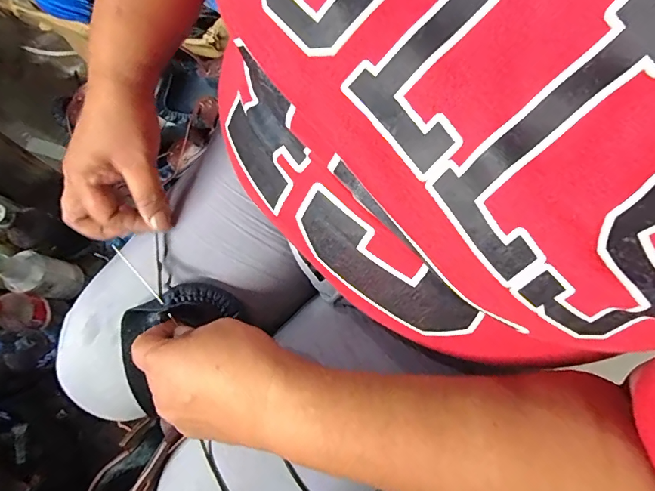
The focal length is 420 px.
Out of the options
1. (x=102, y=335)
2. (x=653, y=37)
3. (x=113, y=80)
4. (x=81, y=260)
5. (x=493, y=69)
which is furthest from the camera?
(x=81, y=260)

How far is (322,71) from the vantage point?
15.9 centimetres

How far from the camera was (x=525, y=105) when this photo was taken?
0.437ft

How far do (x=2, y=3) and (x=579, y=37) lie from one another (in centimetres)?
101.3

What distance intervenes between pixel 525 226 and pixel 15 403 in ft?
2.698

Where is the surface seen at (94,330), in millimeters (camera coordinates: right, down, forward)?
(-186, 67, 332)

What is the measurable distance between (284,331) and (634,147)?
291 mm

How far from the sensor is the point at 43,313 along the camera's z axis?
653 mm

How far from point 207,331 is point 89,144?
0.165 m

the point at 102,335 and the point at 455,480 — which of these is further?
the point at 102,335

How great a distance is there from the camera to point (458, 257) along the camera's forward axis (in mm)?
159

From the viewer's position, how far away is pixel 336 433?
8.33 inches

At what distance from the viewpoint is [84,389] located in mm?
339

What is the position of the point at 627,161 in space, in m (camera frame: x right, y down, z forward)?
(0.086, -0.024, 0.123)

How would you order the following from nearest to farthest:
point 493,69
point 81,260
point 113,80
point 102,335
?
point 493,69 < point 113,80 < point 102,335 < point 81,260

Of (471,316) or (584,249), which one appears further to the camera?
(471,316)

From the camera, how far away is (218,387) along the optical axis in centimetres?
23.5

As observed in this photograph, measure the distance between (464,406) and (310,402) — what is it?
77 mm

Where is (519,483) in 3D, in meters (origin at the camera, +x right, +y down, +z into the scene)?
(0.086, 0.107, 0.192)

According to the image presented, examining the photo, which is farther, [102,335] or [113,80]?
[102,335]

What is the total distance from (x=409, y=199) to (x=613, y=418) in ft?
0.479

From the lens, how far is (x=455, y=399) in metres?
0.215

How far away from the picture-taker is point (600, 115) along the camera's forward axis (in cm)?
12.4
